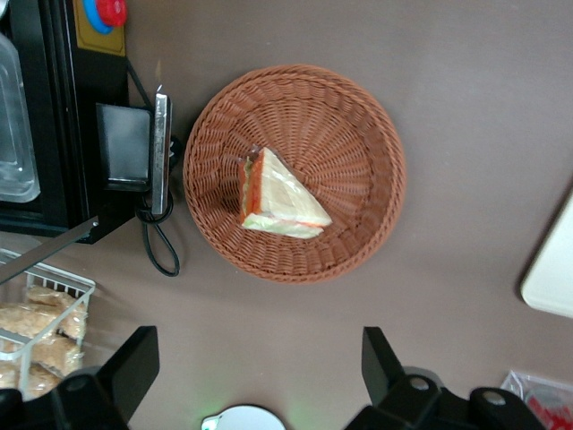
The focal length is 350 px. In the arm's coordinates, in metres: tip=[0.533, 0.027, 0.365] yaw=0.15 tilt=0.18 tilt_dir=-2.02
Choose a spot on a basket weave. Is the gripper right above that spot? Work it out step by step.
Basket weave: at (333, 133)
Where the gripper would land: (302, 185)
Error right in the picture ~ 0.040 m
Error up in the picture ~ 0.065 m
Picture right, in the arm's axes = (cos(yaw), sin(yaw)) = (cos(0.15), sin(0.15)) = (0.989, 0.149)
Picture up, in the arm's axes = (-sin(yaw), cos(yaw)) = (-0.149, 0.989)
Move = error right * picture right + error up * picture up = 0.040 * (0.989, 0.149) + 0.065 * (-0.149, 0.989) = (0.030, 0.070) m
New position = tip + move = (0.533, 0.027) + (0.030, 0.070) = (0.563, 0.097) m
Length of the move = sqrt(0.030**2 + 0.070**2) = 0.076 m
Lined up (within 0.02 m)? 0.076 >= 0.02, so no
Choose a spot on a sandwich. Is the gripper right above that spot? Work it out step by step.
Sandwich: at (277, 205)
Where the gripper would land: (302, 185)
Error right in the picture ~ -0.025 m
Error up in the picture ~ -0.010 m
Picture right, in the arm's axes = (cos(yaw), sin(yaw)) = (cos(0.15), sin(0.15)) = (0.989, 0.149)
Picture up, in the arm's axes = (-sin(yaw), cos(yaw)) = (-0.149, 0.989)
Move = error right * picture right + error up * picture up = -0.025 * (0.989, 0.149) + (-0.010) * (-0.149, 0.989) = (-0.023, -0.014) m
New position = tip + move = (0.533, 0.027) + (-0.023, -0.014) = (0.510, 0.013) m
Length of the move = sqrt((-0.023)**2 + (-0.014)**2) = 0.027 m
Lined up (within 0.02 m)? 0.027 >= 0.02, so no
